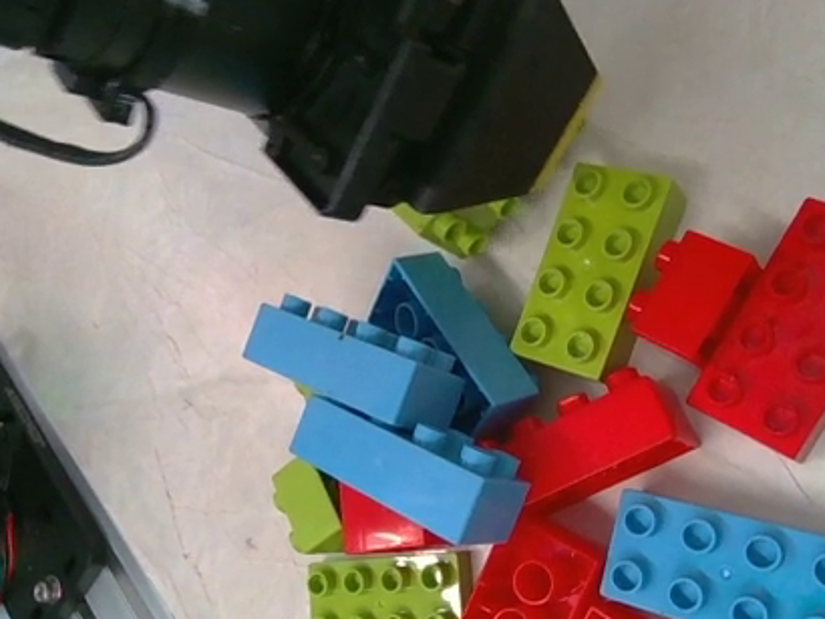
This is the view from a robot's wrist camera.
> If the goal is to get the lime brick at pixel [618, 216] farther from the photo's vertical midline, should I tap its right or left side?
left
> Which side of the blue brick at pixel [765, 583] is the lime brick at pixel [618, 216] not on, right or left?
right
> Compared with the lime brick at pixel [618, 216], does the blue brick at pixel [765, 583] have more room between it and the photo's bottom edge?
no
> Cropping away the half of the image with the blue brick at pixel [765, 583], which half would be kept, right or left?
left
